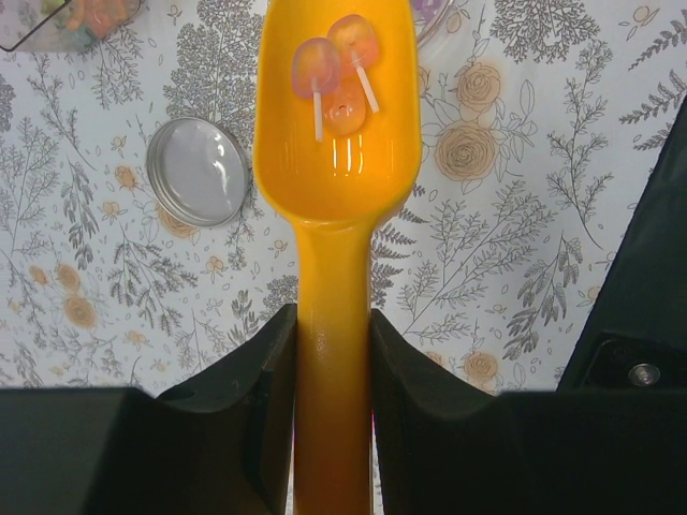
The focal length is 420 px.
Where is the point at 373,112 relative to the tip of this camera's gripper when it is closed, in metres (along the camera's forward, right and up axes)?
(0.013, 0.016, 0.076)

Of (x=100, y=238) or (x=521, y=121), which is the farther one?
(x=100, y=238)

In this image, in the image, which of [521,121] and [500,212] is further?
[500,212]

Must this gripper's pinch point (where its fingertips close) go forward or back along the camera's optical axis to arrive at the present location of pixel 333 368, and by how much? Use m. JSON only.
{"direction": "back", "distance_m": 0.030}

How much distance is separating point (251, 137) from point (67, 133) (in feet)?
0.564

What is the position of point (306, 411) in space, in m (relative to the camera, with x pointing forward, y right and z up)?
(0.119, -0.008, -0.042)

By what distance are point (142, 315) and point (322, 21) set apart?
1.149 ft

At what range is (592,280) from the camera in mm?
296

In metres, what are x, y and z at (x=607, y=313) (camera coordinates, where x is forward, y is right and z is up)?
(0.302, 0.197, -0.038)

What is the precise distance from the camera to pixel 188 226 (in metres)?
0.363

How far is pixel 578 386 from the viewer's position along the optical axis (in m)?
0.329

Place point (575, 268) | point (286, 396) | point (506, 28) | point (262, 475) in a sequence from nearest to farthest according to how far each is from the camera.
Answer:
point (262, 475), point (286, 396), point (506, 28), point (575, 268)

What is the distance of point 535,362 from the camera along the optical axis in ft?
1.090

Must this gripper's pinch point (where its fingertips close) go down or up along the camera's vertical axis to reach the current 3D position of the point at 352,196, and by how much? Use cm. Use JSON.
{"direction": "up", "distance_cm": 4.0}

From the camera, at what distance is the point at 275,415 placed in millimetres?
83

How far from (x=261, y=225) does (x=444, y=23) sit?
0.195 metres

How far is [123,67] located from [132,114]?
34 mm

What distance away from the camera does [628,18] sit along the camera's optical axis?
0.233 m

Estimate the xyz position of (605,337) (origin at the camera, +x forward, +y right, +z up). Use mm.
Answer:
(310, 201, -56)

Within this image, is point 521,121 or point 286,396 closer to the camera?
point 286,396

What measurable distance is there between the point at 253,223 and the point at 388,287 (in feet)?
0.396

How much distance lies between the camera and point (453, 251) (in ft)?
1.026

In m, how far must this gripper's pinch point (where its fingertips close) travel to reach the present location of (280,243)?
0.204

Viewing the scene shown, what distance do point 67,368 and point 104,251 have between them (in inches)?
7.27

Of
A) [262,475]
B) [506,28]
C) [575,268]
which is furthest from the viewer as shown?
[575,268]

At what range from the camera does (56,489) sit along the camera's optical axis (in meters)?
0.029

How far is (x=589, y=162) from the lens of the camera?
26.6cm
